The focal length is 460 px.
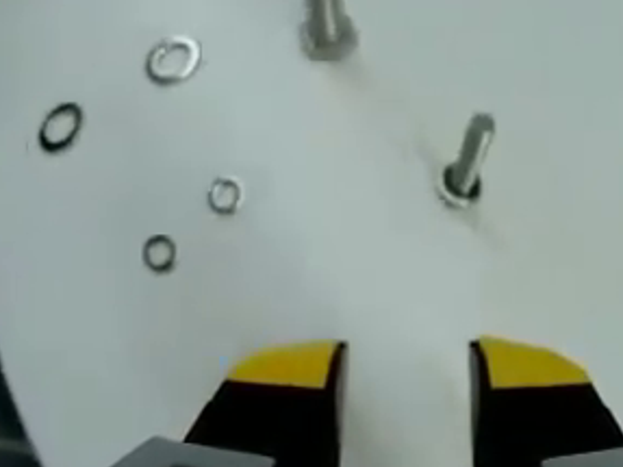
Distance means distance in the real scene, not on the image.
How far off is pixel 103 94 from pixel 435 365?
23.4cm

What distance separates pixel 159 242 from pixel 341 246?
87 mm

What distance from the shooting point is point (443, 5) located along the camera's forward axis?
0.818ft

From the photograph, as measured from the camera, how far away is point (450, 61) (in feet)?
0.764

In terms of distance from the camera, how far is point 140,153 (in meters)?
0.234

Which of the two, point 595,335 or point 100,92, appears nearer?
point 595,335

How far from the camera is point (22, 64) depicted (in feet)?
0.901

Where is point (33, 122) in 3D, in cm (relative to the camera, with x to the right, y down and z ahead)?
(-18.1, -5.9, 25.2)

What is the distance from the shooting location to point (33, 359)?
20.0 cm

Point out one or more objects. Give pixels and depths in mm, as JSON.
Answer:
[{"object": "small bolt", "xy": [465, 157], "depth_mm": 174}, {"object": "large bolt", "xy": [320, 3], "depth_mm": 207}]

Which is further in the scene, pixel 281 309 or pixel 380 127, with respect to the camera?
pixel 380 127

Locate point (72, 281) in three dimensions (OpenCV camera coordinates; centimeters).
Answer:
(-12.1, 2.9, 21.2)

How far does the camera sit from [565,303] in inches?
7.13

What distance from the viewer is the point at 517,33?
9.27 inches

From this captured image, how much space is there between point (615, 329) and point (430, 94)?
15.1cm

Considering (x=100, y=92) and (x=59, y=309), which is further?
(x=100, y=92)

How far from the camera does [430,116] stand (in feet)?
0.729

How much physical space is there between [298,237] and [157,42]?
0.160 m
